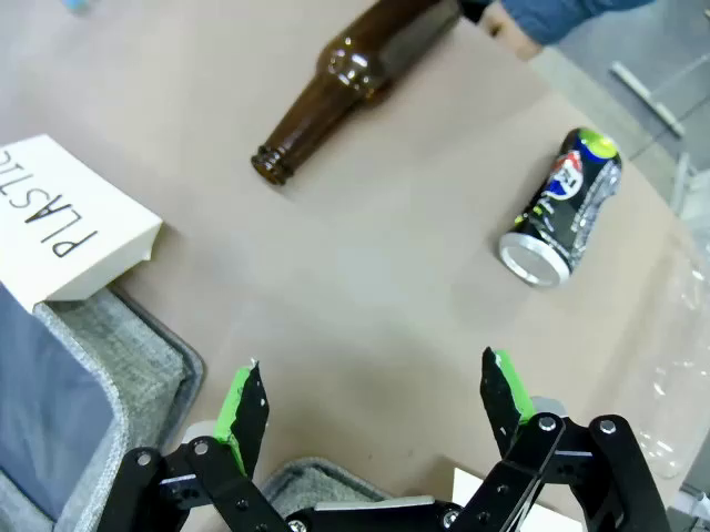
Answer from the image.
Comparing the surface at (198,181) and the black can at (560,212), the smaller distance from the camera belongs to the black can at (560,212).
From the lens, the surface at (225,105) is about 0.246 m away.
Depth-wise, of the surface at (560,495) and the surface at (548,430), the nearer is the surface at (548,430).
The real-world distance between the black can at (560,212) and the surface at (225,105) is approximately 0.221 m.
In this image, the depth of the surface at (161,305) is roughly 0.228 m.
The z-distance from the camera to the surface at (617,505) is 0.065 m.
